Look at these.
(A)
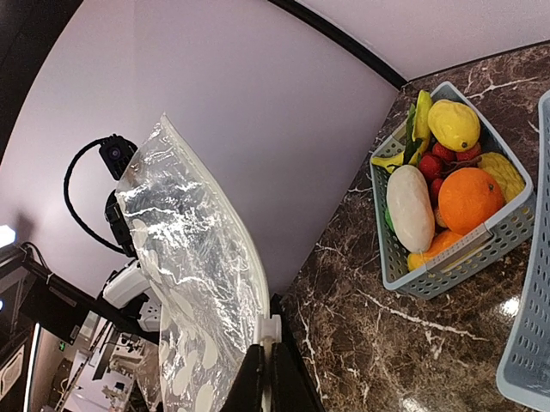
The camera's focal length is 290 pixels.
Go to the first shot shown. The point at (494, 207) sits 23.5 cm from the camera.
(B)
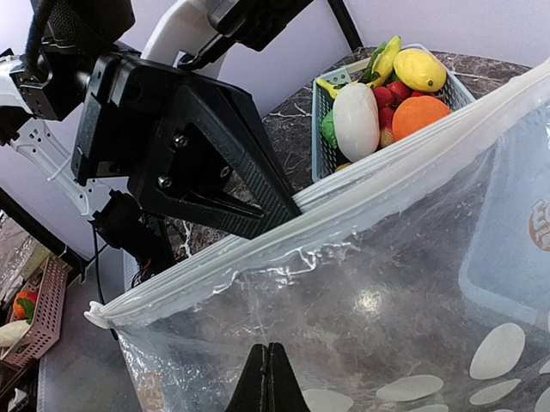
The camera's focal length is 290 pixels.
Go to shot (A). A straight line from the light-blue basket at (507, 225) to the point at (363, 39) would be 65.8 cm long.
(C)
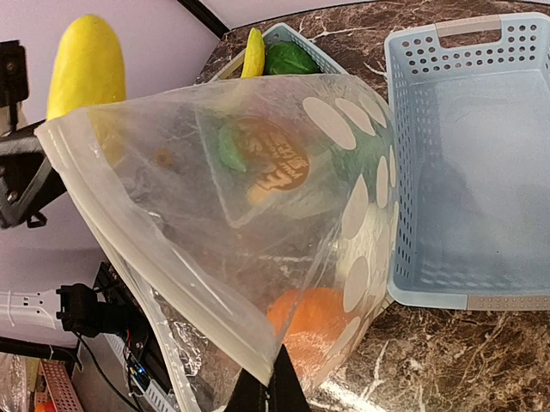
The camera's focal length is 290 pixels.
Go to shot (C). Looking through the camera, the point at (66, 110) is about 13.5 cm away.
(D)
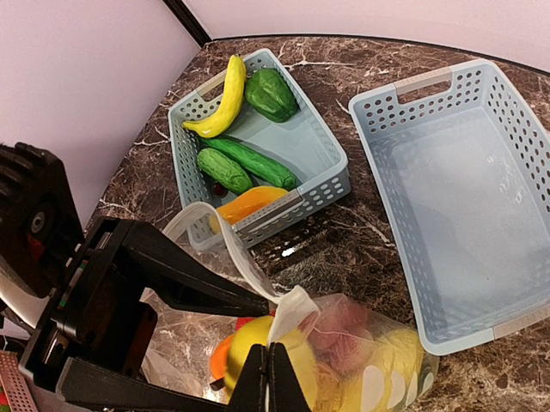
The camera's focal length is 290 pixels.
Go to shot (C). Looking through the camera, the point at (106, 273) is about 64.1 cm away.
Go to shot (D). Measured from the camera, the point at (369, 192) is 36.5 cm away.
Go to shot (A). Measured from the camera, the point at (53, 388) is 364.3 cm away.
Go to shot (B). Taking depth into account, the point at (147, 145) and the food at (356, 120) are 25.6 cm apart.
